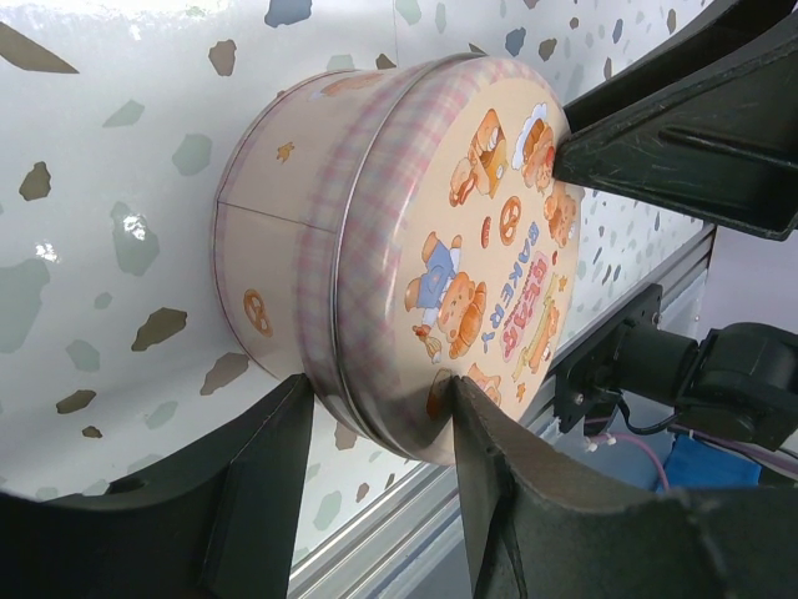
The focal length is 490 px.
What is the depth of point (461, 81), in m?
0.12
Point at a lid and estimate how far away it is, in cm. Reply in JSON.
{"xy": [453, 283], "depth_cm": 13.6}
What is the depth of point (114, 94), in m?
0.13
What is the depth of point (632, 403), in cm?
49.0
